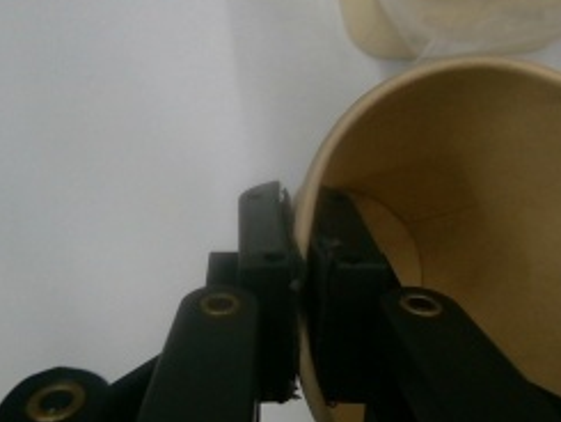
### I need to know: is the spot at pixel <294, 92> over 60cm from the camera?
No.

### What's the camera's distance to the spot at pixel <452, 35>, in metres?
0.246m.

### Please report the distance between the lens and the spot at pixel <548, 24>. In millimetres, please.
240mm.

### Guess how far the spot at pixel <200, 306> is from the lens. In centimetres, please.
7.3cm.

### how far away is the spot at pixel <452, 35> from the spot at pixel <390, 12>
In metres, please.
0.032m.

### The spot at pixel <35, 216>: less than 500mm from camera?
Yes.

